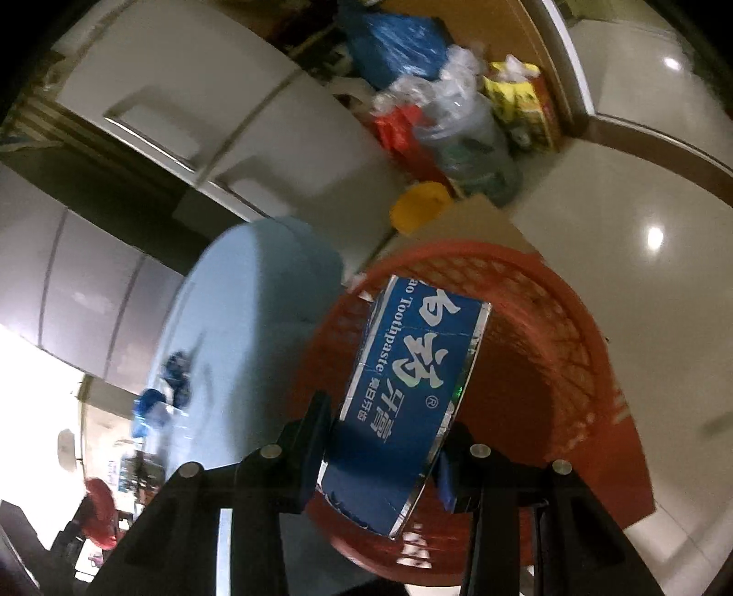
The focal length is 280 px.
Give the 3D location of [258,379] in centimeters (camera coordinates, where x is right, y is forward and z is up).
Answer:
(-9.0, 21.0, -4.6)

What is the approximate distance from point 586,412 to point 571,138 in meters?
1.172

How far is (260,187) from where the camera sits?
0.757m

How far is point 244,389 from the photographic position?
0.697 ft

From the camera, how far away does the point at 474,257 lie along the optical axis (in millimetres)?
192

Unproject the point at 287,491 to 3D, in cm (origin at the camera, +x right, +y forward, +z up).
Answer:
(-2.2, 6.3, -4.5)

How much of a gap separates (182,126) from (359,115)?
0.608m

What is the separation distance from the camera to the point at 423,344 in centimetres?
9.3

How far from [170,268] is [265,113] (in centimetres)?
56.6

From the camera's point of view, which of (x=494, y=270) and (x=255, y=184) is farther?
(x=255, y=184)

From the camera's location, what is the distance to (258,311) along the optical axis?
0.249 m

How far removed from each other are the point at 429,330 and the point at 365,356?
24mm

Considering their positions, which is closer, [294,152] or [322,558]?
[322,558]

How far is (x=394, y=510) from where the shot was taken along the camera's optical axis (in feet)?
0.277

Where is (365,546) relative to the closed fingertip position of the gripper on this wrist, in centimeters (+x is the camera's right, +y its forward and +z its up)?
(-0.5, 2.0, -11.9)

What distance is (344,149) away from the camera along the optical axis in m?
0.825

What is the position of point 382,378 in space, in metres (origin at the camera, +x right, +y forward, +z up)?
(0.004, 0.095, -0.019)

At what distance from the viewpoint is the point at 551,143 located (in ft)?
2.339

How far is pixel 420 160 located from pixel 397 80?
0.347m

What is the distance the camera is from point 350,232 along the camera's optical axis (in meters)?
1.005

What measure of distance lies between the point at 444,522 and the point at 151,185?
1.687m

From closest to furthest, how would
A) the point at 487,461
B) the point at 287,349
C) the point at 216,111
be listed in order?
the point at 487,461
the point at 287,349
the point at 216,111

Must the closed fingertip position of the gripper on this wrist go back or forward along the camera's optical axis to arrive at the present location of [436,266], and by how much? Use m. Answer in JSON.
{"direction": "forward", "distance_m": 0.091}

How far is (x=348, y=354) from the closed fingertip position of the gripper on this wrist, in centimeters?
12.8

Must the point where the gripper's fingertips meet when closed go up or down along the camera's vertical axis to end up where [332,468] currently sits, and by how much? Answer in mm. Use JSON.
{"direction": "down", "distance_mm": 18}

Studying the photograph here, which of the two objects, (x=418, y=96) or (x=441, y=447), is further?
(x=418, y=96)

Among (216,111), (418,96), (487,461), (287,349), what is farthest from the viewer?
(418,96)
